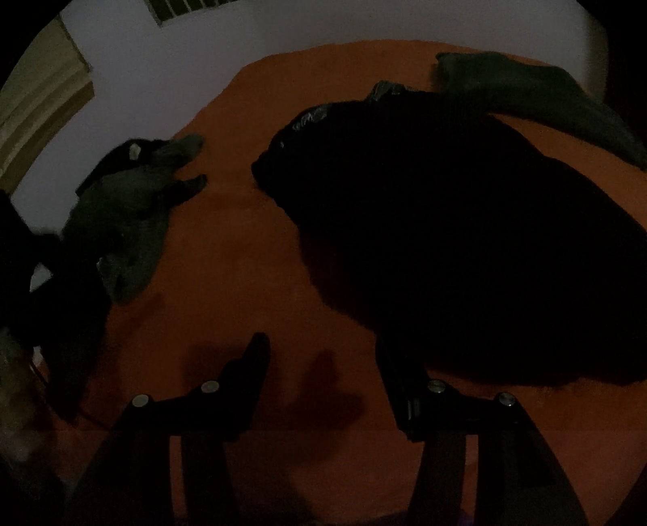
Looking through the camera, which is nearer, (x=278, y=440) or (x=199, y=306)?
(x=278, y=440)

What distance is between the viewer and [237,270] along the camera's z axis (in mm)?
288

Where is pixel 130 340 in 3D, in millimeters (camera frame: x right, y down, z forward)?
(-301, 114, 287)

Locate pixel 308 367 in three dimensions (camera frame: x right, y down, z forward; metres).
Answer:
(-0.012, 0.090, 0.209)

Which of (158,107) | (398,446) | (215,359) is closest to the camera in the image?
(398,446)

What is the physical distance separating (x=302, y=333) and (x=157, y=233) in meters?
0.341

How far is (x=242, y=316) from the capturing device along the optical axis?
254 mm

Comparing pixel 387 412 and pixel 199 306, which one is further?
pixel 199 306

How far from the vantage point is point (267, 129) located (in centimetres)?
44.9

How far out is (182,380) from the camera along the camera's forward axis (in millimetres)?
232

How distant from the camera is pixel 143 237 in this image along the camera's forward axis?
35.3cm

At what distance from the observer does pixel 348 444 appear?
0.165m

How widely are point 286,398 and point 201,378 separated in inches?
4.16

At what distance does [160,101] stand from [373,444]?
1.021m

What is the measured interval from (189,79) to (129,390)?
99.0cm

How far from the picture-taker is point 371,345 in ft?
0.669

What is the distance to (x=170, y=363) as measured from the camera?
24.8cm
